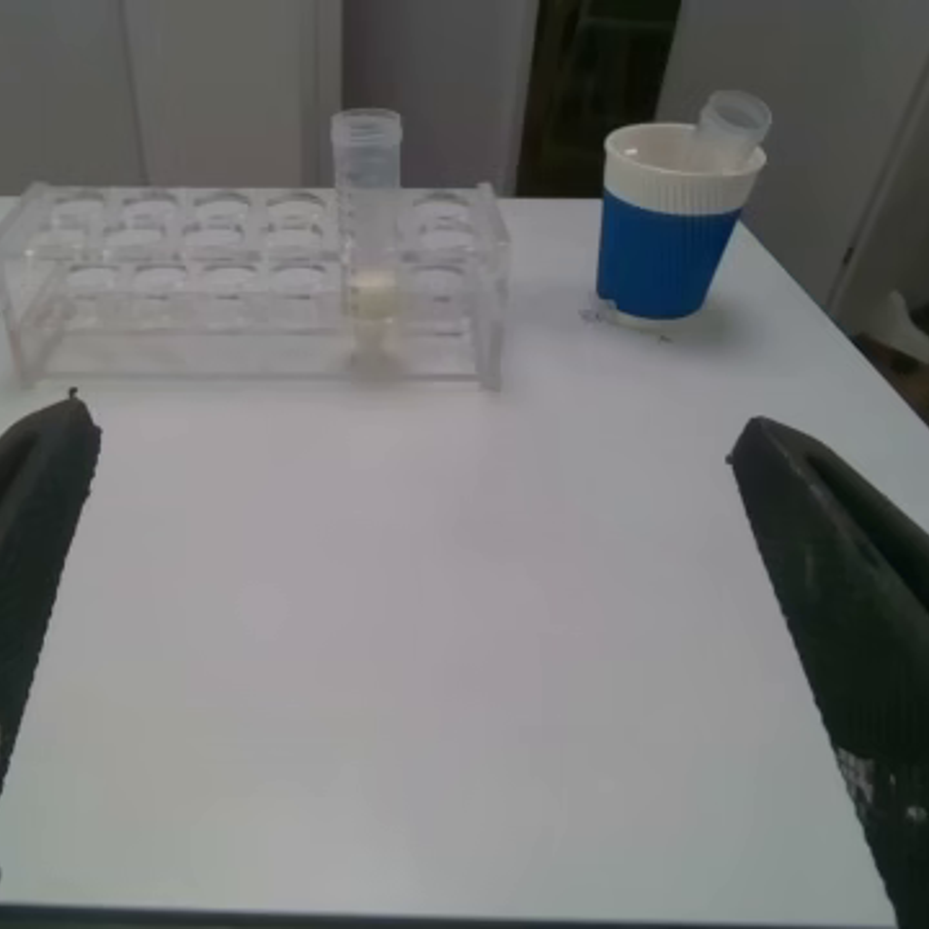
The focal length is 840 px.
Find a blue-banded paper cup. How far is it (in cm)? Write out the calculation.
Location: (669, 207)
Opposite edges: (675, 318), (686, 124)
Apparent size = √((686 − 675)² + (318 − 124)²) = 194 px
Actual size ≈ 10.2 cm
Depth = focal length × actual size ÷ apparent size = 840 × 10.2 ÷ 194 = 44.2 cm
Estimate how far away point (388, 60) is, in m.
1.181
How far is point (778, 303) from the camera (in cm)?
48.1
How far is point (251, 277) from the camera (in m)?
0.397
